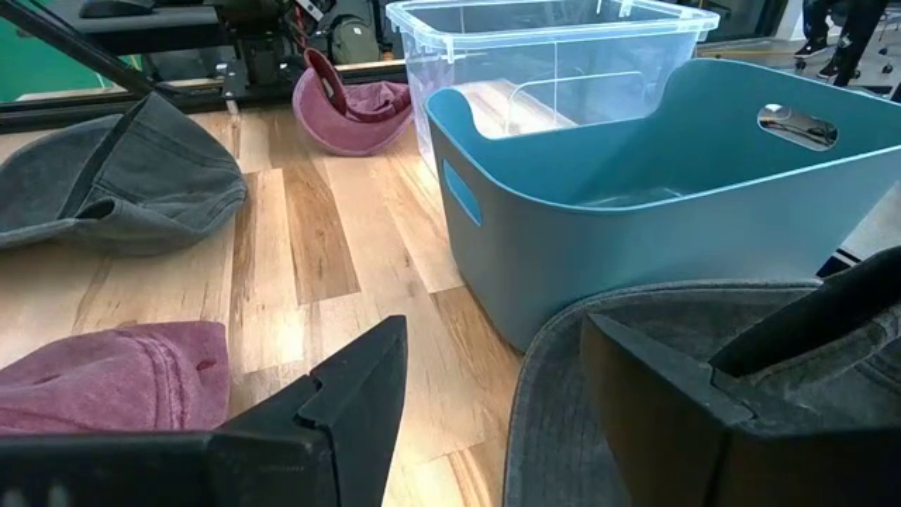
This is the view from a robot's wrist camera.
<question>Starting from the current fingertip position, how should the arm move in the gripper frame to reach the teal bin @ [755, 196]?</question>
<answer>Travel 12.5 cm right, 0.8 cm up and 10.7 cm forward.</answer>
<question>Along the direction of approach, how far does the grey hat @ [123, 185] lie ahead of the tips?</question>
<answer>31.4 cm or so.</answer>
<question>Which way is the grey hat @ [123, 185] from the gripper, left or right?</question>
<answer>The answer is left.</answer>
